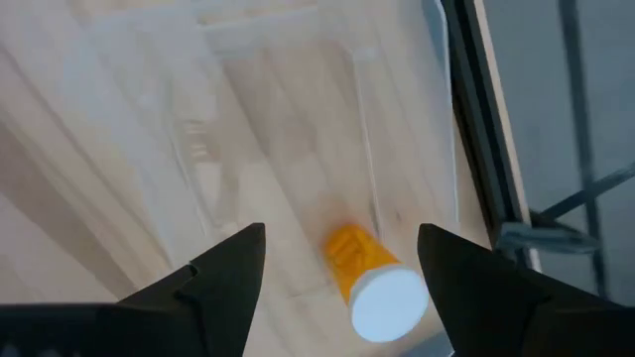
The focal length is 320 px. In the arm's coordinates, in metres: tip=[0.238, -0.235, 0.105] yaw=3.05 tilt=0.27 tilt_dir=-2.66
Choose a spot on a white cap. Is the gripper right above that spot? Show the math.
White cap: at (389, 294)
Where the gripper would land: (293, 172)
Error right in the image: about 0.041 m
Error up in the image: about -0.057 m
Image right, in the arm's axes = (cos(yaw), sin(yaw)) = (cos(3.05), sin(3.05)) = (-0.996, 0.091)
Image up, in the arm's axes = (-sin(yaw), cos(yaw)) = (-0.091, -0.996)
Move = error right * image right + error up * image up = 0.041 * (-0.996, 0.091) + (-0.057) * (-0.091, -0.996) = (-0.036, 0.061) m
New position = tip + move = (0.238, -0.235) + (-0.036, 0.061) = (0.202, -0.174) m
Distance to move = sqrt((-0.036)^2 + 0.061^2) = 0.071 m
Lined up (within 0.02 m)? 0.071 >= 0.02, so no
